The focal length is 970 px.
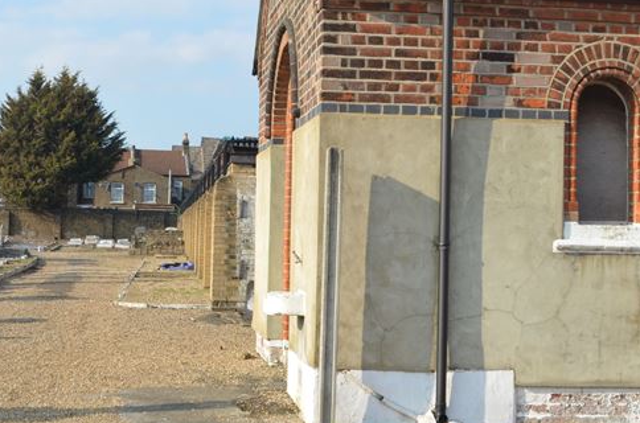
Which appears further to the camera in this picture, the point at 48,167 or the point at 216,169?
the point at 48,167

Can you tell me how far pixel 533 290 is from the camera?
7.98m

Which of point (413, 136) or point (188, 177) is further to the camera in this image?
point (188, 177)

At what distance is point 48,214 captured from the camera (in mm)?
59801

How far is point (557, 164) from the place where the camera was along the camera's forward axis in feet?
26.3

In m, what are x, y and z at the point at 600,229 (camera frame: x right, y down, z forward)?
(2.21, 0.14, 8.13)

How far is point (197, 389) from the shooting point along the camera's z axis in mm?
9196

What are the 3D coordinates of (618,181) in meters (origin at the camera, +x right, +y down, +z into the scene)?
(2.43, -0.25, 8.43)

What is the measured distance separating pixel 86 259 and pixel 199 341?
1023 inches

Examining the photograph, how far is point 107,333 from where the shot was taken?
13.2m

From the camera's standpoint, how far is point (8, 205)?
59.9 meters

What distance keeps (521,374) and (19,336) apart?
732 centimetres

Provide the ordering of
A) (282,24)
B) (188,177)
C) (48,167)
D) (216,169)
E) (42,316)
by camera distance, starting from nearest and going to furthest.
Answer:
1. (282,24)
2. (42,316)
3. (216,169)
4. (48,167)
5. (188,177)

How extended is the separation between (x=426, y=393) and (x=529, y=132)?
87.0 inches

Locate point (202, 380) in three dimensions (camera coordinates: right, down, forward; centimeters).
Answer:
(-118, 169, 971)

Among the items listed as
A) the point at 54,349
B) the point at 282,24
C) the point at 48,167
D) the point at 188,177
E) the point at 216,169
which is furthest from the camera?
the point at 188,177

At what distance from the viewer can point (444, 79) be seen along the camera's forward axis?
25.3ft

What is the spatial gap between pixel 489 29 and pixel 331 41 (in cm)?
131

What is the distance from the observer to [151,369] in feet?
33.8

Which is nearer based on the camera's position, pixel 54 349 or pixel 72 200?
pixel 54 349

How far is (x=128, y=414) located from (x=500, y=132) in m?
3.78

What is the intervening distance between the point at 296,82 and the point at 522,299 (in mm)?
2948

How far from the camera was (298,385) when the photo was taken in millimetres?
8324
